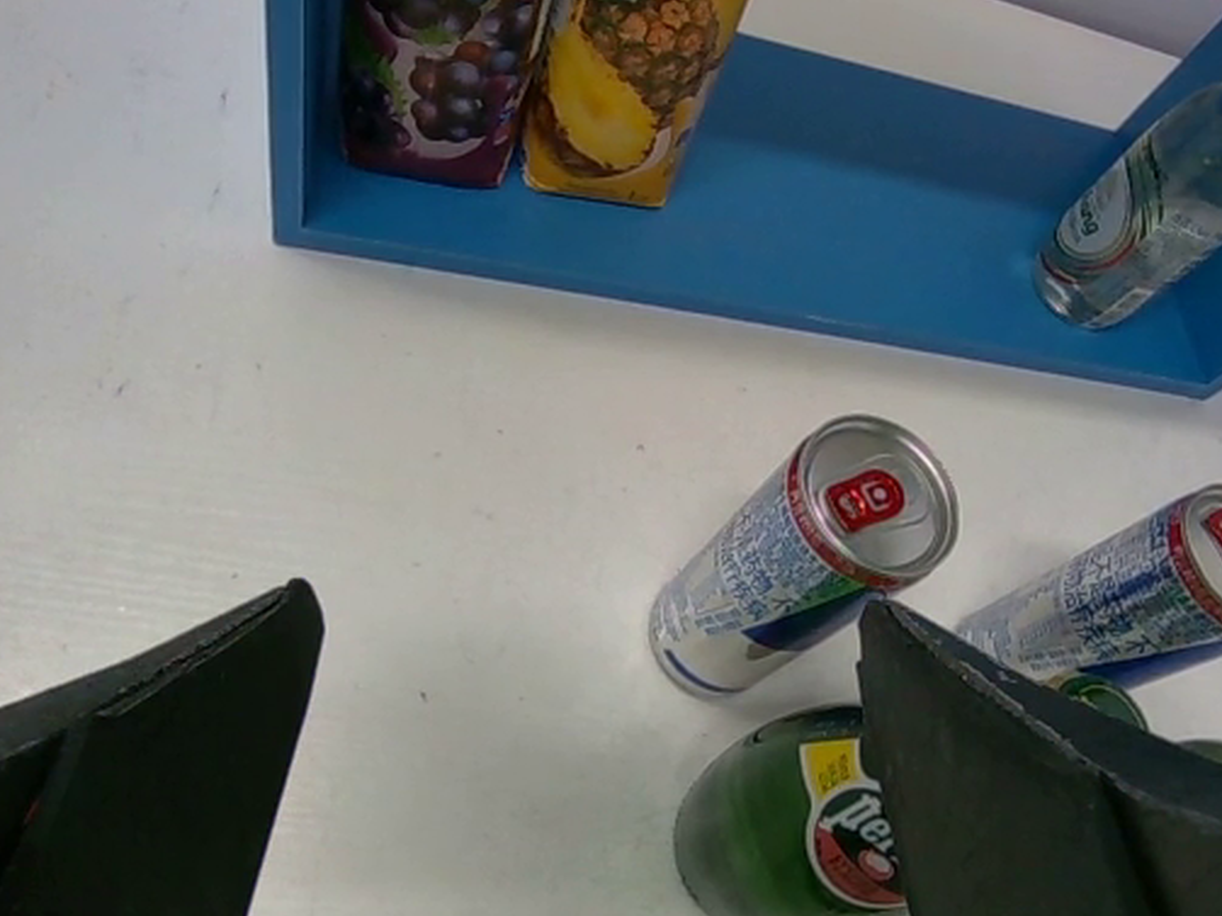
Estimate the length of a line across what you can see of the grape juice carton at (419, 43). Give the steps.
Physical size ≈ 7.4 cm
Edges: (344, 39), (535, 51)
Size in pixels = √((535 - 344)² + (51 - 39)²) = 191 px
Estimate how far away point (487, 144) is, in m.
0.408
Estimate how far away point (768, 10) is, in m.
0.575
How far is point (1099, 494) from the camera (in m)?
0.484
